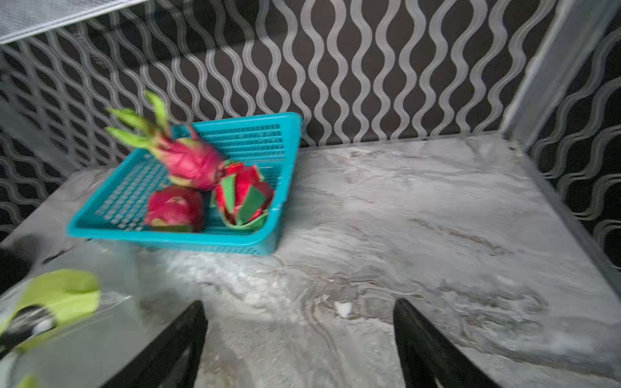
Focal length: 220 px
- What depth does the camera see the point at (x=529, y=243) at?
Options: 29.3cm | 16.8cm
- 29.3cm
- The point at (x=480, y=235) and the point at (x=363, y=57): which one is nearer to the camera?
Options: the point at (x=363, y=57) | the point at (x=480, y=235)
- the point at (x=480, y=235)
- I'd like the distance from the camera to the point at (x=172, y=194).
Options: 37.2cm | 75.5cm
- 37.2cm
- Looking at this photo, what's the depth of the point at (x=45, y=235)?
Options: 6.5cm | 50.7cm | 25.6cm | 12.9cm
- 50.7cm
